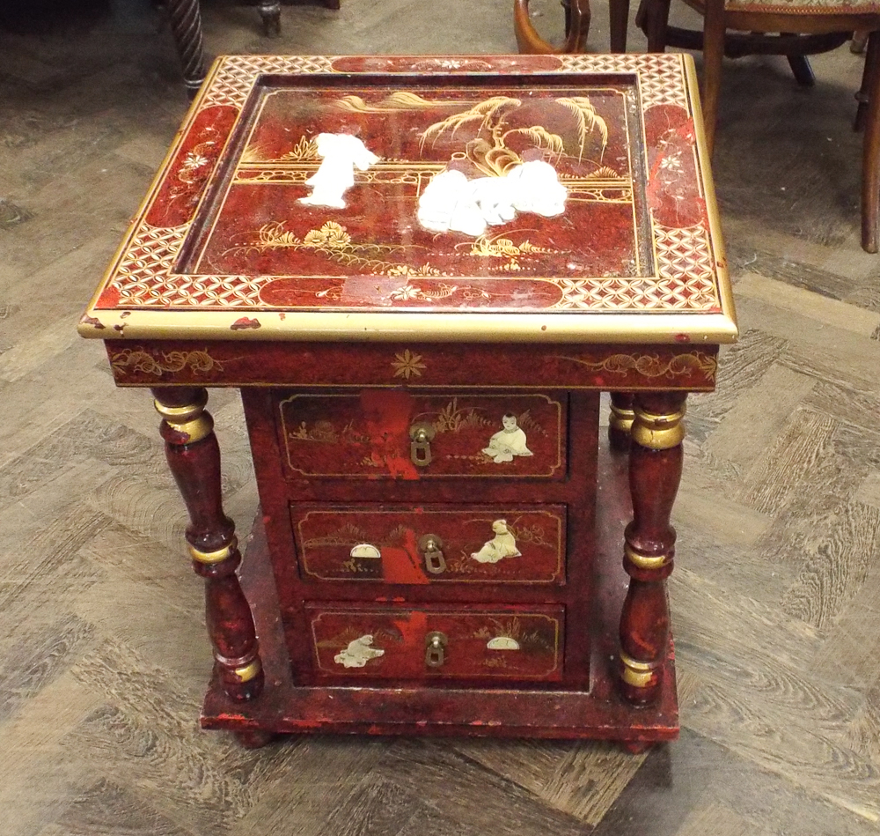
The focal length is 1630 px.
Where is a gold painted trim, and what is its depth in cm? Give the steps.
Position in the image: (405, 329)
Opposite edges: (77, 329), (737, 334)
Apparent size = √((737 - 77)² + (334 - 329)²) = 660 px
Real size ≈ 48.8 cm
Distance = focal length · real size / apparent size = 1630 · 48.8 / 660 = 120.5 cm
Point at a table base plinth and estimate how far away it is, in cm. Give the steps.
Position in the image: (451, 699)
Opposite edges: (205, 699), (673, 650)
Apparent size = √((673 - 205)² + (699 - 650)²) = 471 px
Real size ≈ 42.6 cm
Distance = focal length · real size / apparent size = 1630 · 42.6 / 471 = 147.4 cm
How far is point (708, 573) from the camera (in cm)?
165.8
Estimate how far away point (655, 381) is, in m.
1.222
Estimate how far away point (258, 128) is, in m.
1.453
